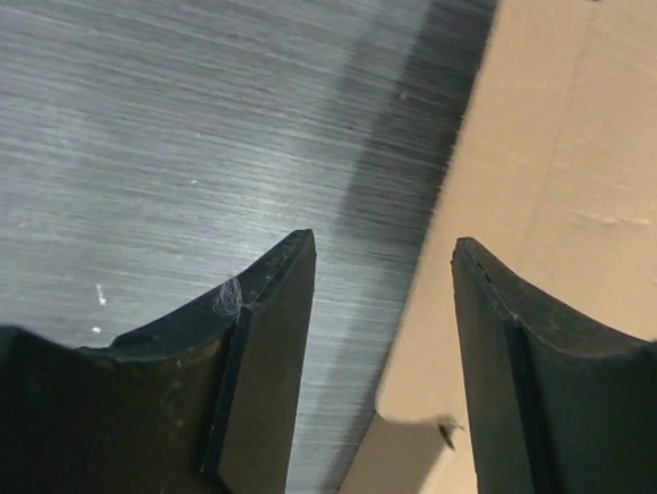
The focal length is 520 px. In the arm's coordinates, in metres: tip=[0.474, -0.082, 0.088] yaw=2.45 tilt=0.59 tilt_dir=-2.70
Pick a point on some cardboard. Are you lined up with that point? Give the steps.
Cardboard: at (629, 164)
Where the gripper would land: (332, 160)
Error right in the image: about 0.121 m
Error up in the image: about -0.001 m
Image right, in the arm's axes = (cos(yaw), sin(yaw)) = (cos(2.45), sin(2.45)) = (-0.770, 0.638)
Image up, in the arm's axes = (-sin(yaw), cos(yaw)) = (-0.638, -0.770)
Move = error right * image right + error up * image up = 0.121 * (-0.770, 0.638) + (-0.001) * (-0.638, -0.770) = (-0.093, 0.078) m
Goal = tip + move = (0.474, -0.082) + (-0.093, 0.078) = (0.381, -0.004) m
Distance to move = sqrt((-0.093)^2 + 0.078^2) = 0.121 m
Lined up (within 0.02 m)? 0.121 >= 0.02, so no
